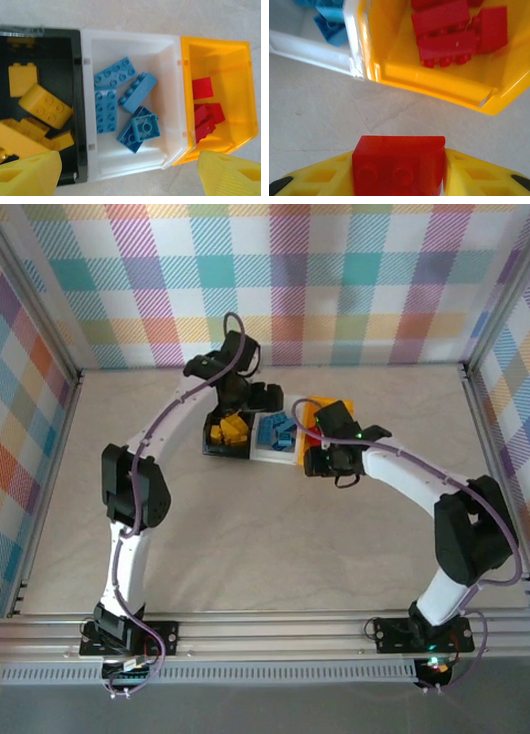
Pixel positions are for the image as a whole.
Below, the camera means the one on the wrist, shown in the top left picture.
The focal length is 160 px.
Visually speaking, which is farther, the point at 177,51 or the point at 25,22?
the point at 25,22

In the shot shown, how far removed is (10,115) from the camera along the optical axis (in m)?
0.211

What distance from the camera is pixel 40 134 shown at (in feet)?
0.627

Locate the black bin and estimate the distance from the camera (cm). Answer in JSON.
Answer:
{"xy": [79, 82], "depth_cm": 16.4}

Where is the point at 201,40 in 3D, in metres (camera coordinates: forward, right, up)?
(0.209, 0.097, 0.077)

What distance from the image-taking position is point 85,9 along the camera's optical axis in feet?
0.808

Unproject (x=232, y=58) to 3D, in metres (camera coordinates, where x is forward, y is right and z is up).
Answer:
(0.249, 0.164, 0.063)

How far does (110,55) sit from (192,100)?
0.128 meters

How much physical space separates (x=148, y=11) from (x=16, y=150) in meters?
0.277

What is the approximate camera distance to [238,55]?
0.241 meters

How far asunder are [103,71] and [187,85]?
0.379ft

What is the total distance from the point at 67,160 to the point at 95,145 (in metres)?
0.088

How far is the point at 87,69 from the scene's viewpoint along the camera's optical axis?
0.167m

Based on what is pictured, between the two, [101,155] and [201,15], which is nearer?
[101,155]

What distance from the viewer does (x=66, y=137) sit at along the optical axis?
7.88 inches

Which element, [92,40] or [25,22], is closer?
[92,40]

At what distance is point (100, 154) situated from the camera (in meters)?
0.240

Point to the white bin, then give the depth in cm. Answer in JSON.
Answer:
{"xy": [130, 40], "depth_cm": 18.4}

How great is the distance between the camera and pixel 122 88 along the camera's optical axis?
25.2 cm
